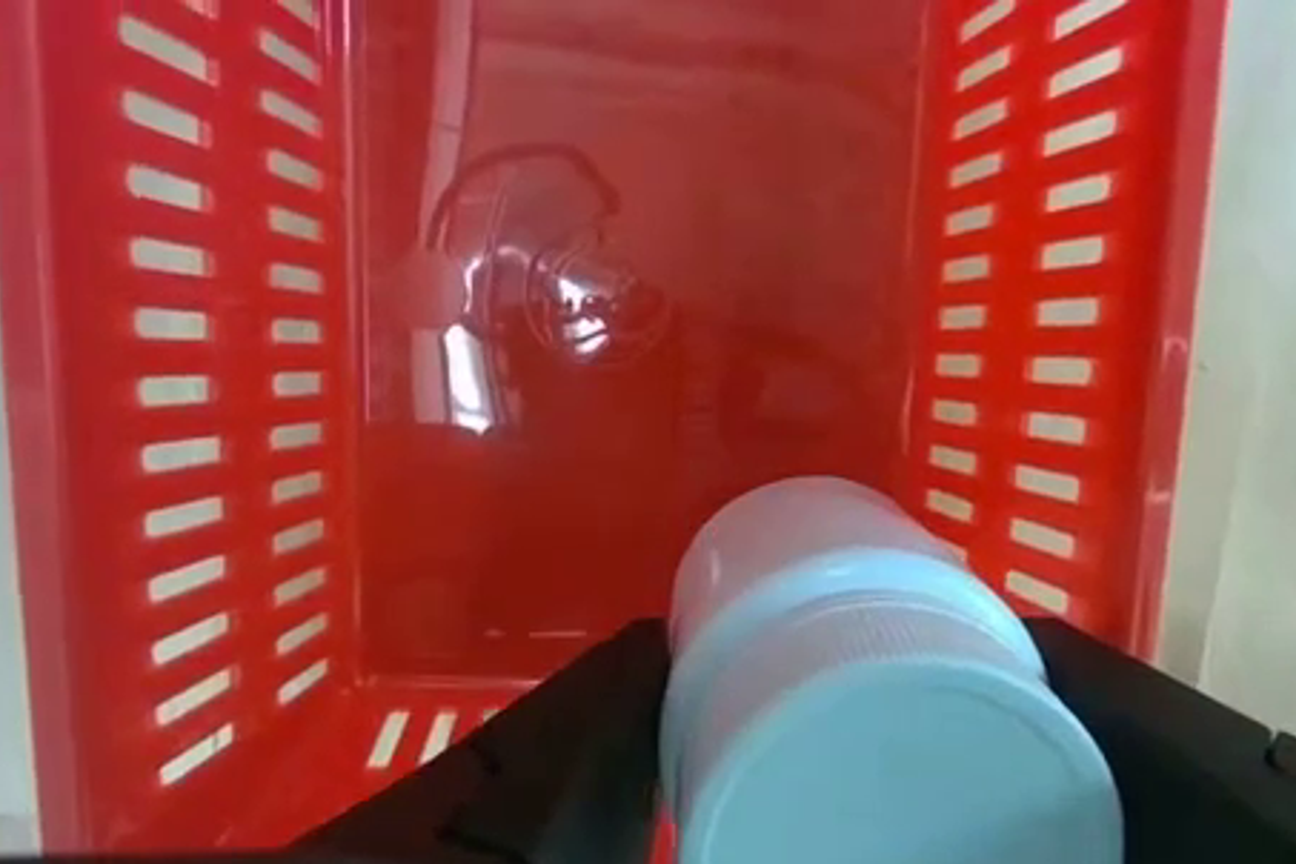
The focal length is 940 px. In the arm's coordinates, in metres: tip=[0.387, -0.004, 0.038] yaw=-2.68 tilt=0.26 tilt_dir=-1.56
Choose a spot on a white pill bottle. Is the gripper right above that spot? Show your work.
White pill bottle: at (874, 773)
Going straight down, the gripper lands at: (861, 672)
Gap right in the picture ≈ -0.008 m
Gap up in the picture ≈ 0.005 m (measured parallel to the ground, though from here the point appears below the landing spot)
Picture right, in the arm's axes = (cos(yaw), sin(yaw)) = (cos(-2.68), sin(-2.68)) = (-0.895, -0.445)
Picture up, in the arm's axes = (-sin(yaw), cos(yaw)) = (0.445, -0.895)
Move = gap right * picture right + gap up * picture up = -0.008 * (-0.895, -0.445) + 0.005 * (0.445, -0.895) = (0.009, -0.001) m
Target = tip + move = (0.387, -0.004) + (0.009, -0.001) = (0.396, -0.005) m
Length of the move = sqrt(0.009^2 + (-0.001)^2) = 0.009 m
Lined up (within 0.02 m)? 0.009 < 0.02, so yes
